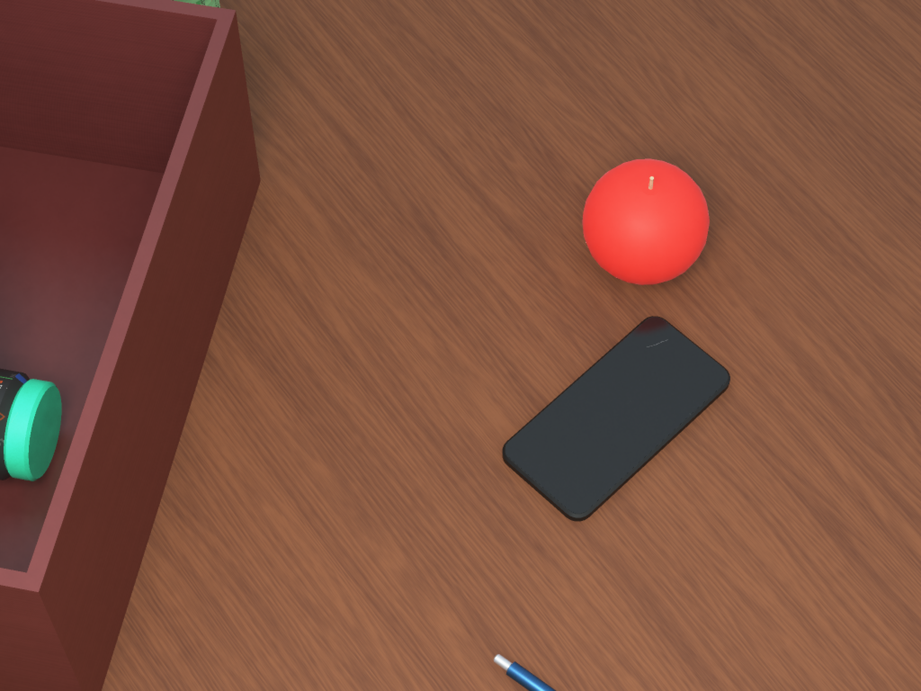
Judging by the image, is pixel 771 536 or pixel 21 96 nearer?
pixel 771 536

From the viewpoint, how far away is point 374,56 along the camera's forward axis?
136.6 centimetres

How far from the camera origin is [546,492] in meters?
1.18

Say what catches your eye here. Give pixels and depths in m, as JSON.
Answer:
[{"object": "plug", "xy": [522, 675], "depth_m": 1.121}]

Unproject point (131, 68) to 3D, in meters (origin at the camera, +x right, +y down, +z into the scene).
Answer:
(-0.202, -0.170, 1.220)

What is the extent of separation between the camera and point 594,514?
1183 millimetres

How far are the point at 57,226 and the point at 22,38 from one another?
0.13 m

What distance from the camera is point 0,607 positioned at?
1.00m

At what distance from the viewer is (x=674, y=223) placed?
1213 millimetres

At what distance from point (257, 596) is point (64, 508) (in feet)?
0.62

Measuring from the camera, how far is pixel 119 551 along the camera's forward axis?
43.78 inches

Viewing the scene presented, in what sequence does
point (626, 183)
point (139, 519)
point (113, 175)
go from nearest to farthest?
point (139, 519)
point (626, 183)
point (113, 175)

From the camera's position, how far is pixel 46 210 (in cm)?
129.5

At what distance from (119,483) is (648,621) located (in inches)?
12.37

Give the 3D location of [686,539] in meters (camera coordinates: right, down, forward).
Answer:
(0.134, 0.115, 1.175)

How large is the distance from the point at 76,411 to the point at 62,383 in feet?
0.07

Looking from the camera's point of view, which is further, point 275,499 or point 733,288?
point 733,288

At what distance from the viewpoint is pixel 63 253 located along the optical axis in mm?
1277
